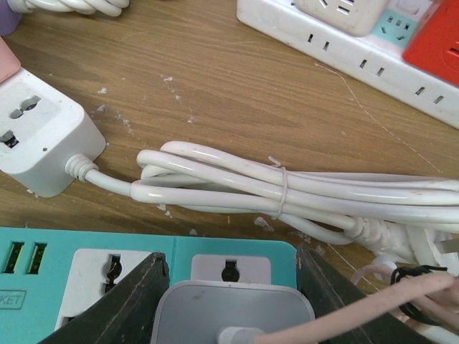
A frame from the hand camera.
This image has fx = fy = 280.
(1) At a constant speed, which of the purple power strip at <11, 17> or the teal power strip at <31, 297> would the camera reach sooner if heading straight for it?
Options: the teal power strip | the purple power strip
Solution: the teal power strip
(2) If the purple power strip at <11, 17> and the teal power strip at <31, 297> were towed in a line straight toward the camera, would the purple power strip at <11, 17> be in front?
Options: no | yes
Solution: no
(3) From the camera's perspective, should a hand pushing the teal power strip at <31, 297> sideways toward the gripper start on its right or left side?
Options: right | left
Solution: left
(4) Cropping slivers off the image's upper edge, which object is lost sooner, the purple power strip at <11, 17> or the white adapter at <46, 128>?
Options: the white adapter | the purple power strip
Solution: the purple power strip
